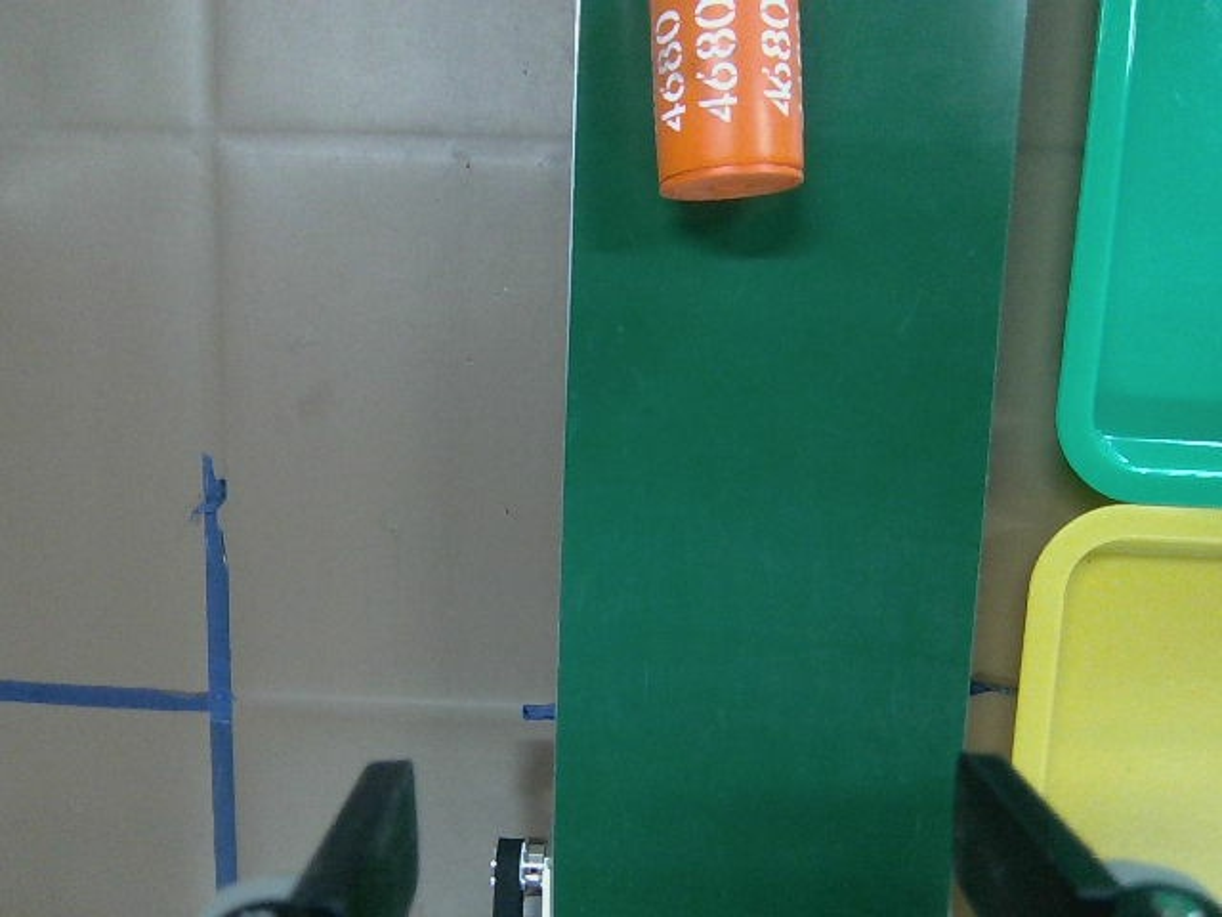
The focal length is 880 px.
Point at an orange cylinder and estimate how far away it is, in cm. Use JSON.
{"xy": [728, 56], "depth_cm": 25.5}
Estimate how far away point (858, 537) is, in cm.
31.2
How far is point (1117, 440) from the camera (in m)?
0.37
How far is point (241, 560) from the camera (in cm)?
39.5
